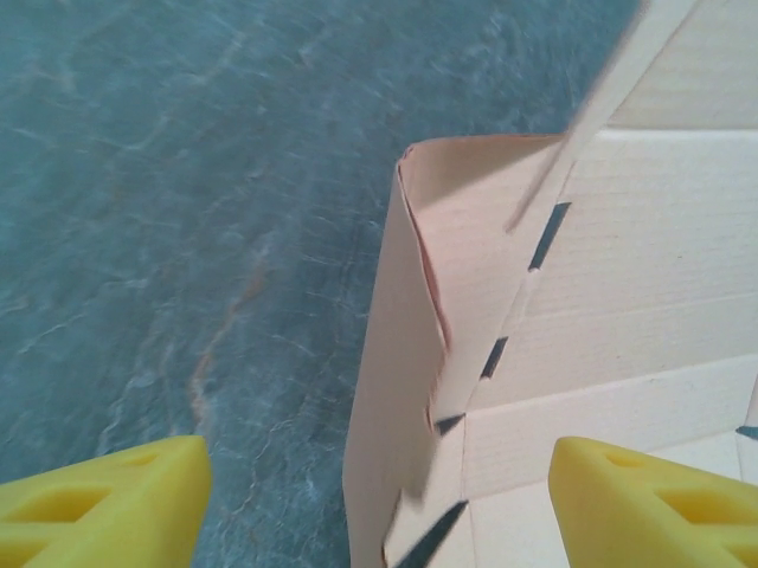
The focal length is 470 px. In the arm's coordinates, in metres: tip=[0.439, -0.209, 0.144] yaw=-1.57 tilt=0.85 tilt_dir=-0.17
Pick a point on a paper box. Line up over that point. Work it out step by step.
Paper box: pixel (508, 355)
Going straight down, the gripper lands at: (332, 464)
Error right in the image ≈ 0.045 m
Error up in the image ≈ 0.029 m
Image right, in the arm's axes = (cos(yaw), sin(yaw)) = (cos(-1.57), sin(-1.57)) = (0.001, -1.000)
Image up, in the arm's axes = (-sin(yaw), cos(yaw)) = (1.000, 0.001)
Move = error right * image right + error up * image up = 0.045 * (0.001, -1.000) + 0.029 * (1.000, 0.001) = (0.029, -0.045) m
Goal = tip + move = (0.439, -0.209) + (0.029, -0.045) = (0.468, -0.254) m
Length of the move = sqrt(0.029^2 + (-0.045)^2) = 0.054 m
Lined up already (within 0.02 m)? 0.054 >= 0.02, so no
